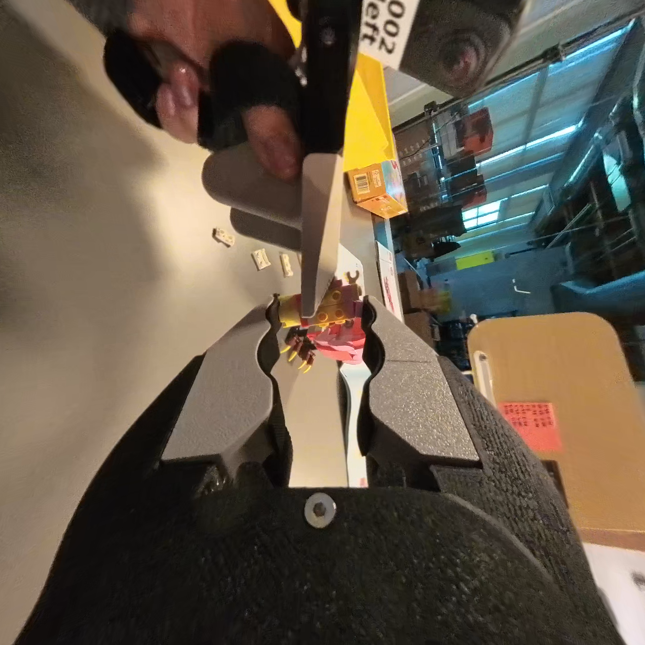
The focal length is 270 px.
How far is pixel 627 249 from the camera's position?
381.1 centimetres

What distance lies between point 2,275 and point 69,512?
0.333 feet

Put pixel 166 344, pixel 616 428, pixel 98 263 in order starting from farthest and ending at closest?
pixel 616 428 → pixel 166 344 → pixel 98 263

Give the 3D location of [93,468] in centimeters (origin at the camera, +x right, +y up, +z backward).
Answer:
(-10.5, -6.7, -12.4)

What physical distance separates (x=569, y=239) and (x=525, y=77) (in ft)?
9.806

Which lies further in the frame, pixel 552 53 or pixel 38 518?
pixel 552 53

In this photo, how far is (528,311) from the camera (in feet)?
16.091

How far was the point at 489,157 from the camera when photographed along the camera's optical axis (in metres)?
4.687

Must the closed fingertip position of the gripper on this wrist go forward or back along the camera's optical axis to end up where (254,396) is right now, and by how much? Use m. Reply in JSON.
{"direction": "back", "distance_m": 0.075}

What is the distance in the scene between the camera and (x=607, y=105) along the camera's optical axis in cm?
352.6

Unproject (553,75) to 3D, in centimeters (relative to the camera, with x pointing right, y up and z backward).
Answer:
(286.0, 306.4, -335.1)

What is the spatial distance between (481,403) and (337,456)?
0.894 feet

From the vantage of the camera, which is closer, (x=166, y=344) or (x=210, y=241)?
(x=166, y=344)

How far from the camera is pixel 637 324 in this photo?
12.141 ft

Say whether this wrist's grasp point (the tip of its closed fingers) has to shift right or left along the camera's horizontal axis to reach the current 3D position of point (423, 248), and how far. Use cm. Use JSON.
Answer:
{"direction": "right", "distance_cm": 180.6}

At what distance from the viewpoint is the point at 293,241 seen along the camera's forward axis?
0.151 meters

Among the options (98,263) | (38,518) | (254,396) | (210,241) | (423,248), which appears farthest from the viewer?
(423,248)

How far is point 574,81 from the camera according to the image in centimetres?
345.7

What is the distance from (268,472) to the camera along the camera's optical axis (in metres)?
0.206

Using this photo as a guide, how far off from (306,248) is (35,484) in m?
0.144

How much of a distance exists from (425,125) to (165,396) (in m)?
4.254

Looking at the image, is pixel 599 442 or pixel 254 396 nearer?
pixel 254 396

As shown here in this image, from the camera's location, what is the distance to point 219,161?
0.376 feet

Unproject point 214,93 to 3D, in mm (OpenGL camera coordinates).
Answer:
(-42, 90, -106)

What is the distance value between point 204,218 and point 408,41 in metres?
0.163

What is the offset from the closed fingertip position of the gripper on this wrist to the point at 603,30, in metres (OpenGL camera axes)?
(0.685, 0.699, -0.507)

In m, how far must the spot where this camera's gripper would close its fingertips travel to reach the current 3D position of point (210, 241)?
0.109
